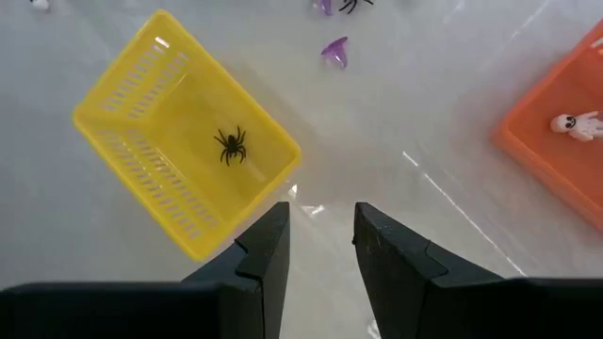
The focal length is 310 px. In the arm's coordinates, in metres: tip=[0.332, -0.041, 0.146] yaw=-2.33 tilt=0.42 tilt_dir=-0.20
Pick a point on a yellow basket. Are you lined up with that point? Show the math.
Yellow basket: at (123, 141)
Going straight down, the gripper lands at: (355, 189)
Gap right in the image ≈ -0.188 m
Gap up in the image ≈ 0.040 m
Image right, in the arm's axes = (cos(yaw), sin(yaw)) = (cos(-2.33), sin(-2.33)) = (-0.688, -0.725)
Image up, in the arm's axes = (-sin(yaw), cos(yaw)) = (0.725, -0.688)
Move = gap right × image right + gap up × image up = -0.188 × (-0.688, -0.725) + 0.040 × (0.725, -0.688) = (0.158, 0.109) m
Target = tip + move = (0.332, -0.041) + (0.158, 0.109) = (0.490, 0.068) m
Length of the move = √(0.158² + 0.109²) = 0.192 m
Lined up (within 0.02 m)? 0.192 ≥ 0.02, so no
